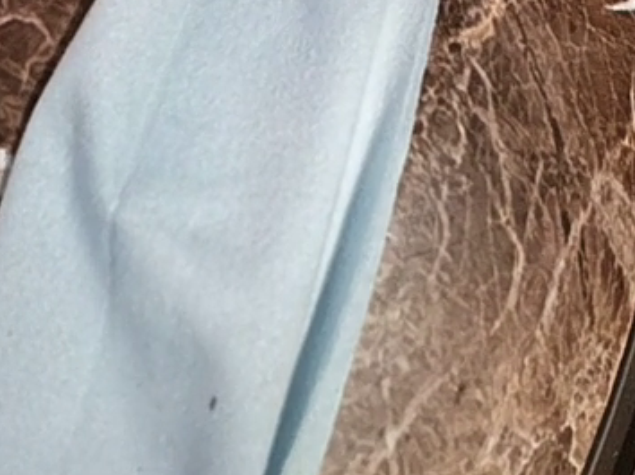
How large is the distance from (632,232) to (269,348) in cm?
9.5

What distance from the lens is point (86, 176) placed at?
0.093 m

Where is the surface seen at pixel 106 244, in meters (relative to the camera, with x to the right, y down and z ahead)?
(-0.033, 0.001, 0.093)

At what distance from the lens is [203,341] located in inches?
3.75

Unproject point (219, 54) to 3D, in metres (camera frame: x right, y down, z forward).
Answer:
(-0.016, -0.032, 0.103)

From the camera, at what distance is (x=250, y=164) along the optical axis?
10.2 cm

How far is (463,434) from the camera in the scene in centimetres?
11.4

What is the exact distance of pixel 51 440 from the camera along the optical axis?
8.7cm

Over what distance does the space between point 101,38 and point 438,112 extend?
0.065 meters

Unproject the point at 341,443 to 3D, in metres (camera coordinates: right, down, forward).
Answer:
(0.005, 0.036, 0.105)

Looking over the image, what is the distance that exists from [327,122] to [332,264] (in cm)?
2.4

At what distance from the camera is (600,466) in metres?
0.127

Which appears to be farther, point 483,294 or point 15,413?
point 483,294

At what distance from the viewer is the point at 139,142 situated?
97mm

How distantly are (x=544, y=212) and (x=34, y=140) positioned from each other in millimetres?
101

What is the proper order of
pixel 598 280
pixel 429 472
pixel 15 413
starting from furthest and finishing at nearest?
pixel 598 280 → pixel 429 472 → pixel 15 413

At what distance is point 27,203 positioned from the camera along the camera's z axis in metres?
0.089

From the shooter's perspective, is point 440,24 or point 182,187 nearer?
point 182,187

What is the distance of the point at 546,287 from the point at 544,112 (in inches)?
1.52

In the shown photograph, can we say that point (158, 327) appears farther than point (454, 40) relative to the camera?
No

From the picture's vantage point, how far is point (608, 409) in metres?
0.129

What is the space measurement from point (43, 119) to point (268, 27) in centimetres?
4.2

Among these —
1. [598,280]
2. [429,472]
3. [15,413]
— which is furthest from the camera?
[598,280]
